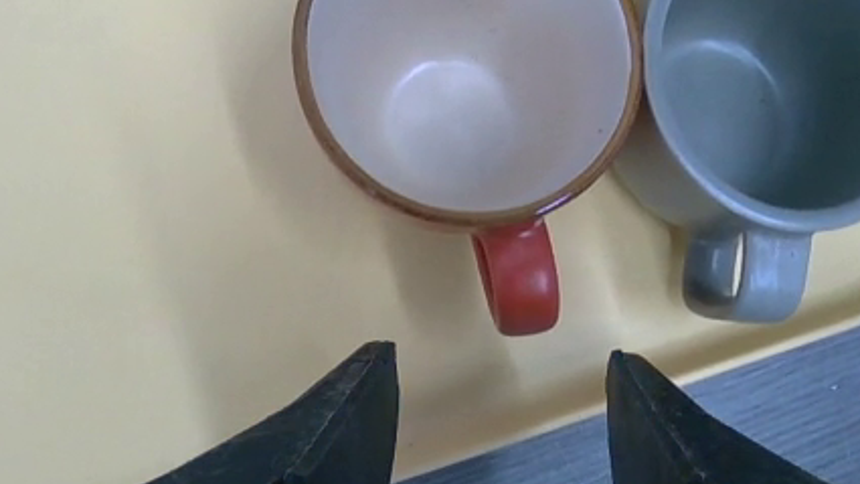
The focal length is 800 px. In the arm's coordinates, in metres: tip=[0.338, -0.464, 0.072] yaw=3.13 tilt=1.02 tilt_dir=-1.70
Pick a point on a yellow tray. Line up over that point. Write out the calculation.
Yellow tray: at (120, 256)
Where the gripper would land: (463, 366)
Gap right in the image ≈ -0.080 m
Gap up in the image ≈ 0.024 m
Image right, in the arm's axes = (cos(yaw), sin(yaw)) = (cos(3.13), sin(3.13)) = (-1.000, 0.012)
Image up, in the arm's axes = (-sin(yaw), cos(yaw)) = (-0.012, -1.000)
Move = gap right * image right + gap up * image up = -0.080 * (-1.000, 0.012) + 0.024 * (-0.012, -1.000) = (0.080, -0.025) m
Target = tip + move = (0.338, -0.464) + (0.080, -0.025) = (0.418, -0.489) m
Length of the move = sqrt(0.080^2 + (-0.025)^2) = 0.084 m
Lined up before the move (within 0.02 m)? 0.084 >= 0.02, so no
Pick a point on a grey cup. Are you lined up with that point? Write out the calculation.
Grey cup: at (796, 33)
Where the gripper would land: (463, 366)
Gap right in the image ≈ 0.074 m
Gap up in the image ≈ 0.079 m
Image right, in the arm's axes = (cos(yaw), sin(yaw)) = (cos(3.13), sin(3.13)) = (-1.000, 0.012)
Image up, in the arm's axes = (-sin(yaw), cos(yaw)) = (-0.012, -1.000)
Move = gap right * image right + gap up * image up = 0.074 * (-1.000, 0.012) + 0.079 * (-0.012, -1.000) = (-0.075, -0.078) m
Target = tip + move = (0.338, -0.464) + (-0.075, -0.078) = (0.263, -0.542) m
Length of the move = sqrt((-0.075)^2 + (-0.078)^2) = 0.108 m
Lined up (within 0.02 m)? 0.108 >= 0.02, so no
